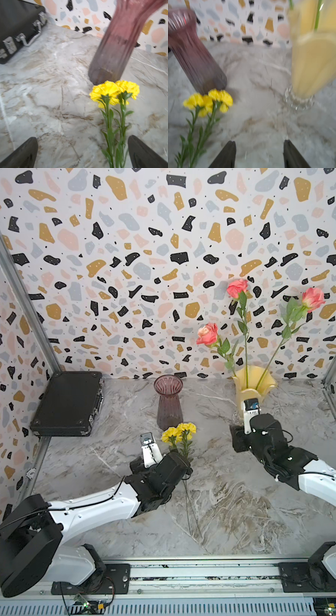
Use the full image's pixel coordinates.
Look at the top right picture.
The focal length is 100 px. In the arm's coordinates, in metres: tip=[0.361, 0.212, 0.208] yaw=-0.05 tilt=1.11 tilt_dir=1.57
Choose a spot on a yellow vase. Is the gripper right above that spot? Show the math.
Yellow vase: pixel (319, 61)
Where the gripper would land: (266, 161)
Gap right in the picture: about 0.087 m
Gap up in the picture: about 0.105 m
Picture right, in the arm's axes = (cos(yaw), sin(yaw)) = (cos(-0.05), sin(-0.05)) = (0.999, -0.050)
Picture up, in the arm's axes = (-sin(yaw), cos(yaw)) = (0.050, 0.999)
Move = gap right * picture right + gap up * picture up = 0.087 * (0.999, -0.050) + 0.105 * (0.050, 0.999) = (0.092, 0.101) m
Target = tip + move = (0.361, 0.212) + (0.092, 0.101) = (0.453, 0.313) m
Distance to move = sqrt(0.092^2 + 0.101^2) = 0.137 m
Lined up (within 0.02 m)? 0.137 >= 0.02, so no
